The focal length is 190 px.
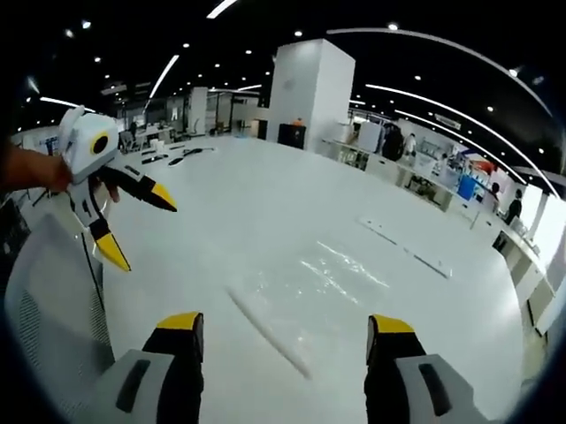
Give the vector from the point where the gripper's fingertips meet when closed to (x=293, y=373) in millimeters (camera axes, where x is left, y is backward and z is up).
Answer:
(0, -39, -110)

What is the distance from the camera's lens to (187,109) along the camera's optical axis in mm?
4418

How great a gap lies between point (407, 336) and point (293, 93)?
9.990 feet

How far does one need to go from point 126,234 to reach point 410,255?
0.667m

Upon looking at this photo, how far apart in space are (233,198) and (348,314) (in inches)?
15.93

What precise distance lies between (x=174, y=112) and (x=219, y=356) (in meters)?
6.448

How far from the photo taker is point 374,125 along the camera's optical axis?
73.52 inches

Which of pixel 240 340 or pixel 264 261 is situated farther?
pixel 264 261

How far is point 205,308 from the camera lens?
0.223 meters

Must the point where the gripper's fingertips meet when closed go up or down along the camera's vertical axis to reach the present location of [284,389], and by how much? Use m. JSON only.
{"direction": "down", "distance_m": 0.121}

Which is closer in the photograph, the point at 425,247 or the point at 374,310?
the point at 374,310

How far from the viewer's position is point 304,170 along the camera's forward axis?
827mm

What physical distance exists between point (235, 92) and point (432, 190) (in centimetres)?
629.0

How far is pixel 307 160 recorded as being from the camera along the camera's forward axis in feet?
3.334

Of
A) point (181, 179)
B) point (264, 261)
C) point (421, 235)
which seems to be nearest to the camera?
point (264, 261)

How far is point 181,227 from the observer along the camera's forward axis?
14.28 inches

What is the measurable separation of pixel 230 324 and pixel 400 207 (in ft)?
2.335

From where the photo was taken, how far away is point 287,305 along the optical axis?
0.249m

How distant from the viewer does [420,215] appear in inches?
24.05

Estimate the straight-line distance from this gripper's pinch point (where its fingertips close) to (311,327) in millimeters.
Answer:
124

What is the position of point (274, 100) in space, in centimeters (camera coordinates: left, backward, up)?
(15.0, -257.6, 212.6)

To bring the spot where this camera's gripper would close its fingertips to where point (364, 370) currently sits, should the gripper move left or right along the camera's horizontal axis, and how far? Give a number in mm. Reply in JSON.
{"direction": "right", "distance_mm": 90}

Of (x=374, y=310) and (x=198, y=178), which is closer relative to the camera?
(x=374, y=310)

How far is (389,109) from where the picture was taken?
4219 mm

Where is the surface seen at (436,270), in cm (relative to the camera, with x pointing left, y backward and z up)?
(-37.8, -34.0, -10.5)

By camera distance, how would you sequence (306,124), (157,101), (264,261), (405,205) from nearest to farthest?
(264,261) → (405,205) → (306,124) → (157,101)

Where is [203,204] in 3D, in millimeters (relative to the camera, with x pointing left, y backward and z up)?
(208, -455, 62)
